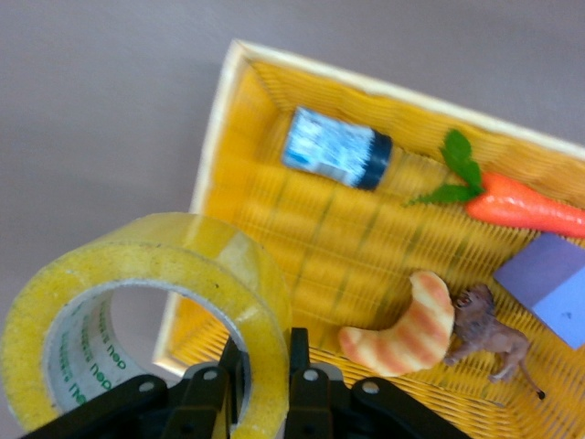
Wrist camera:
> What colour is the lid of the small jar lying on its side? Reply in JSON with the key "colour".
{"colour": "black"}
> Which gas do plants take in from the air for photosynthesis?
Carbon dioxide
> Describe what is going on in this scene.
A black gripper is holding a roll of tape beside a woven basket on a plain greyish surface. Several small items are spread out inside the basket, including play food and an animal figure. The picture is slightly blurry.
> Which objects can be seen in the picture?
There is a roll of tape, a basket, a small jar, a carrot, a croissant, a lion figure and a block.
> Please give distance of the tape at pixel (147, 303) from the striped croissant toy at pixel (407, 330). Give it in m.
A string stretched from the tape at pixel (147, 303) to the striped croissant toy at pixel (407, 330) would measure 0.262 meters.
